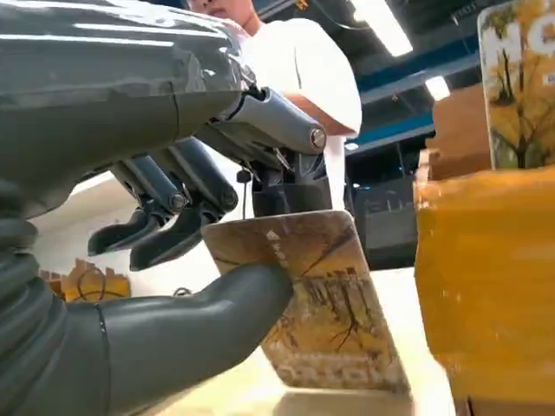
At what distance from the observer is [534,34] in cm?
9.6

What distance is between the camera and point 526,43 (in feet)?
0.319

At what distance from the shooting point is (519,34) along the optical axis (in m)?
0.097

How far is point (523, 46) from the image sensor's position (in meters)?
0.098

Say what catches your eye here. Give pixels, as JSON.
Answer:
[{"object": "card", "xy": [328, 304]}]
